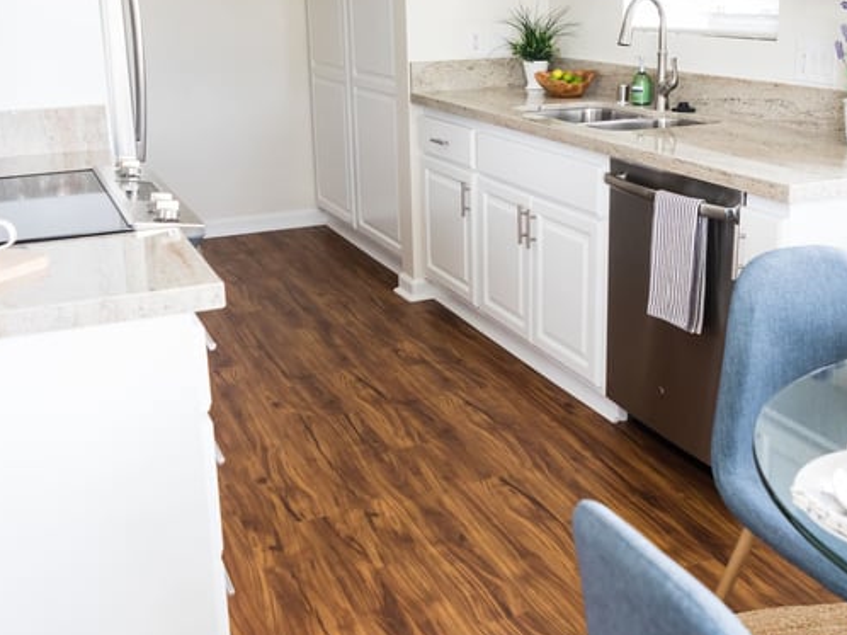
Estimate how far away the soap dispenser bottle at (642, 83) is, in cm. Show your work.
Endpoints: (643, 64), (643, 106)
Physical size ≈ 16.1 cm
Size in the image = 106 - 64 = 42 px
Focal length ≈ 1010 px
Depth = focal length × physical size / size in the image = 1010 × 16.1 / 42 = 387.2 cm
